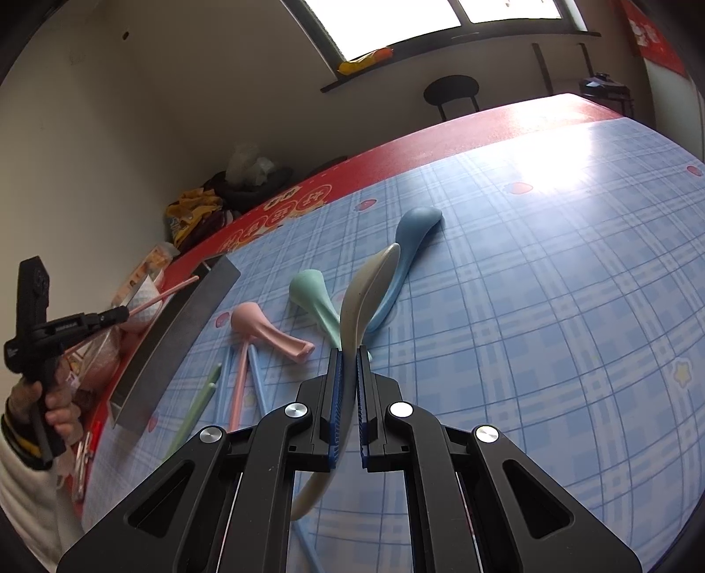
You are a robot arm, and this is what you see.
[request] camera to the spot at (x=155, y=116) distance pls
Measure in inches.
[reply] roughly 36.6 in
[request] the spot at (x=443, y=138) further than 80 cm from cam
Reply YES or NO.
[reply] NO
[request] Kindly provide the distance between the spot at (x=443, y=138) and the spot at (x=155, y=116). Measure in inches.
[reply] roughly 57.3 in
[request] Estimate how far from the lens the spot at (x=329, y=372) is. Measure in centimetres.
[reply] roughly 10.1 cm
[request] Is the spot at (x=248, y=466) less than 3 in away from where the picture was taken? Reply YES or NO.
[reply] YES
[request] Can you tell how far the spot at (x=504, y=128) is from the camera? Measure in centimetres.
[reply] roughly 30.9 cm
